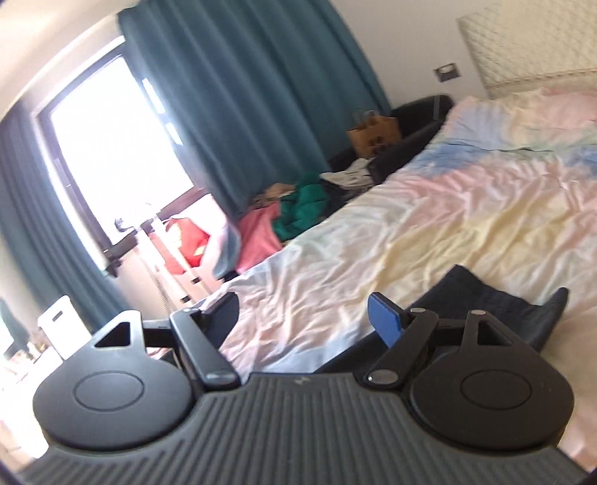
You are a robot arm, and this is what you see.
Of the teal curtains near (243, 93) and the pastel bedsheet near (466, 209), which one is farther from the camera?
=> the teal curtains
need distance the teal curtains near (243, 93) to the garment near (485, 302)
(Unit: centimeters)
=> around 174.4 centimetres
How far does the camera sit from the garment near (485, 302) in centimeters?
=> around 30.6 centimetres
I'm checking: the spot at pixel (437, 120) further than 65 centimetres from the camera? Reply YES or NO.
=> YES
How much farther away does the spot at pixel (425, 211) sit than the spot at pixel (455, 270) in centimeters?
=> around 22.7 centimetres
